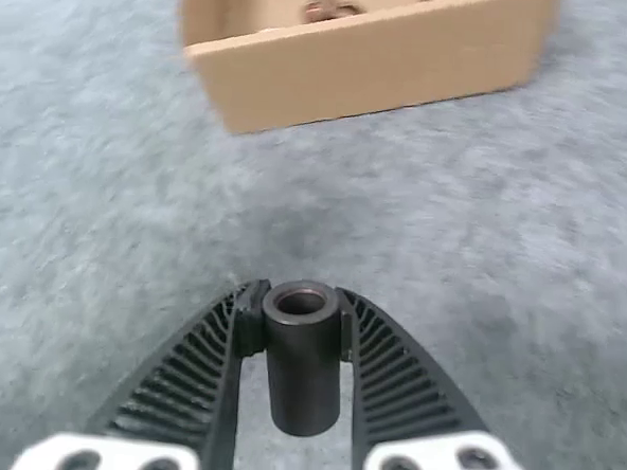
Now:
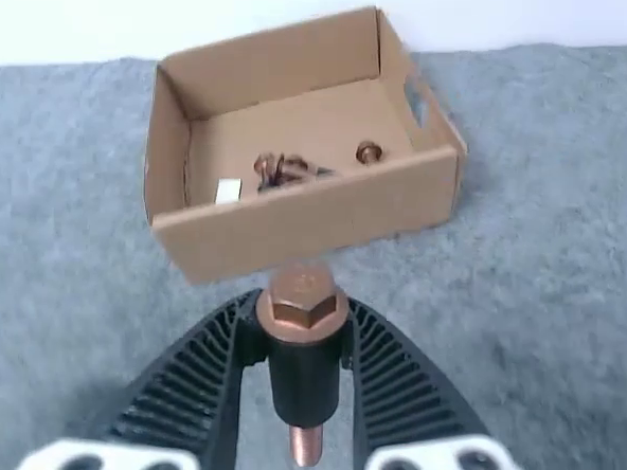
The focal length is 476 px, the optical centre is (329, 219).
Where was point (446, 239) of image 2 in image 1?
[519, 106]
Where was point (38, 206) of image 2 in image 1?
[70, 46]
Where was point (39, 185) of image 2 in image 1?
[71, 24]
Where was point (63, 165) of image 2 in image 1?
[96, 5]
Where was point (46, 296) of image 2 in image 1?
[77, 136]
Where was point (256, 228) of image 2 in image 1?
[304, 68]
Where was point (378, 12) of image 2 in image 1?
out of view
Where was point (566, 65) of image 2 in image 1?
out of view
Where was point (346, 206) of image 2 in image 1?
[410, 52]
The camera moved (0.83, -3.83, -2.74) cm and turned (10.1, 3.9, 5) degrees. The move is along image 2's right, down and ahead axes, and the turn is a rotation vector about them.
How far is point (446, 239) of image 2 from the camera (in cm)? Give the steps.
Match in image 1: (519, 106)
Lens distortion: small
Corrected for the turn = (519, 106) rotated by (-10.1, -3.9, -5) degrees = (471, 180)
Parallax in y = 180 - 239 = -59 px
Pixels from centre = 180 - 219 = -39 px
Depth = (focal length * move down - pixels from centre * move ahead) / parallax = (476 * (-3.83) - (-39) * (-2.74)) / (-59) = (-1823.08 - 106.86) / (-59) = -1929.94 / (-59) = 32.7 cm
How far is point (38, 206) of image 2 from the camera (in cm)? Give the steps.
Match in image 1: (70, 46)
Lens distortion: small
Corrected for the turn = (70, 46) rotated by (-10.1, -3.9, -5) degrees = (28, 155)
Parallax in y = 155 - 206 = -51 px
Pixels from centre = 155 - 219 = -64 px
Depth = (focal length * move down - pixels from centre * move ahead) / parallax = (476 * (-3.83) - (-64) * (-2.74)) / (-51) = (-1823.08 - 175.36) / (-51) = -1998.44 / (-51) = 39.2 cm
